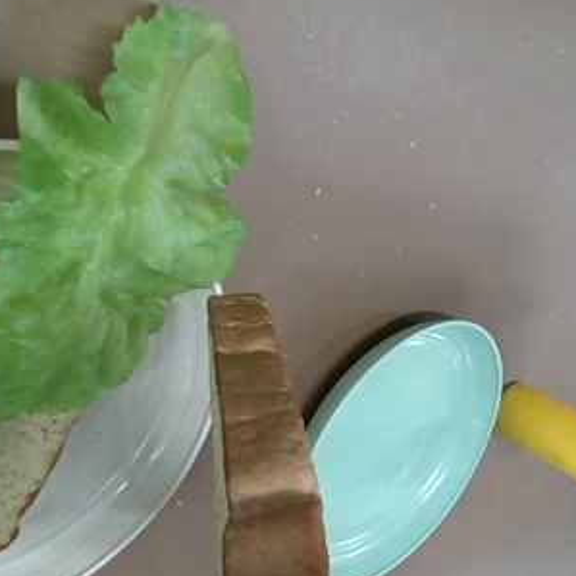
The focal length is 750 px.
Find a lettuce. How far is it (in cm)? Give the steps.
Pixel: (118, 222)
Opposite edges: (8, 416), (202, 18)
Apparent size = √((202 - 8)² + (416 - 18)²) = 443 px
Real size ≈ 16.0 cm
Distance = focal length · real size / apparent size = 750 · 16.0 / 443 = 27.1 cm
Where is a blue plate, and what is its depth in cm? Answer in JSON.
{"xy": [401, 430], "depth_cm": 52.4}
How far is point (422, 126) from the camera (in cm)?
41.4
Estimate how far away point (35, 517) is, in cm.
32.7
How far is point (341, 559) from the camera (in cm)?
52.4
